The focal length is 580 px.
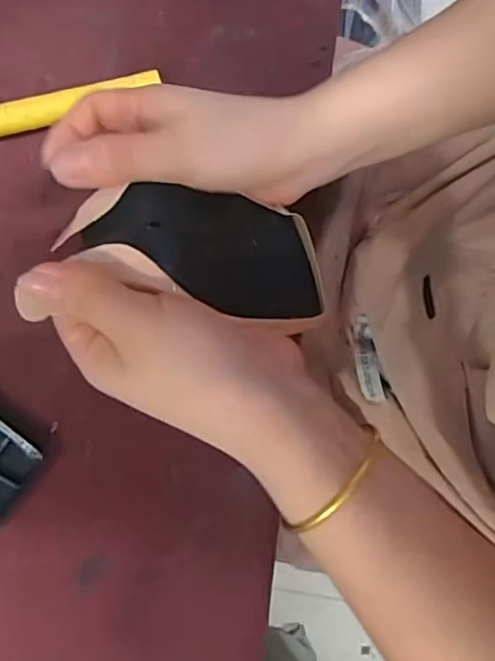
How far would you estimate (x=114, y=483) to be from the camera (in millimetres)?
365

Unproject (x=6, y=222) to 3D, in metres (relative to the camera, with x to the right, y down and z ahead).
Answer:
(-0.160, -0.074, 0.363)

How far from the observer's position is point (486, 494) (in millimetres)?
372

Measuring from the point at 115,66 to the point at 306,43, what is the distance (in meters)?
0.136

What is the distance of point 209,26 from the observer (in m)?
0.379

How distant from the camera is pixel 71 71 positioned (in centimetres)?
37.4

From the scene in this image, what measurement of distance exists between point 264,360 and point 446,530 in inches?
4.22

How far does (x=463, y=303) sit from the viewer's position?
1.147 feet

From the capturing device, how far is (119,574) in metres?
0.361

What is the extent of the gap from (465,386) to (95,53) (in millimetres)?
322

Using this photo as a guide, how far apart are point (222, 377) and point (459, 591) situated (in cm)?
12.8

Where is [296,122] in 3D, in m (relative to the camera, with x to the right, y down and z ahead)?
(0.022, -0.099, 0.261)

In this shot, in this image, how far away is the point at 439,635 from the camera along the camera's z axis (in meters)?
0.250

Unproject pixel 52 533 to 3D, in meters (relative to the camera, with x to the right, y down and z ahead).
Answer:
(-0.117, 0.115, 0.353)

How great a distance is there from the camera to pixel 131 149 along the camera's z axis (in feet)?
0.806

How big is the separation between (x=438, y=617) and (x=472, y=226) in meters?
0.228

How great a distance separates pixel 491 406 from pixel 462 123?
144 millimetres

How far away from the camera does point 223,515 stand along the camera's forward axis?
0.374 meters
